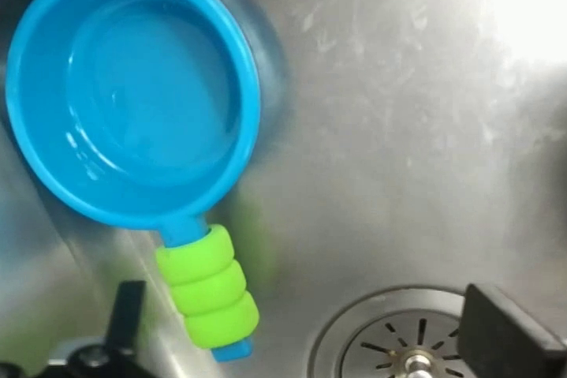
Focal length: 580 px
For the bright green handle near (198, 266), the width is 3.5 centimetres.
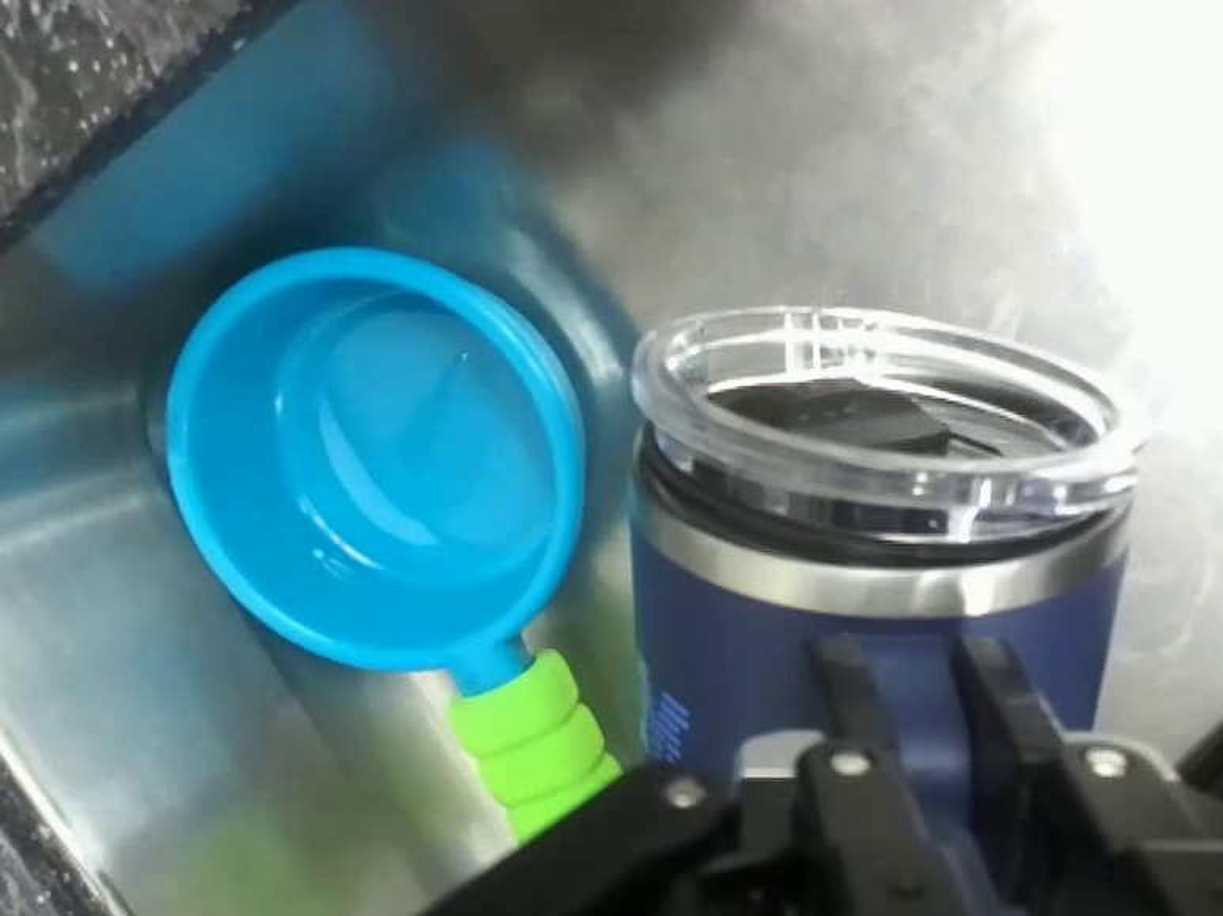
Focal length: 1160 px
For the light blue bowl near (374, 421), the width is 11.9 centimetres.
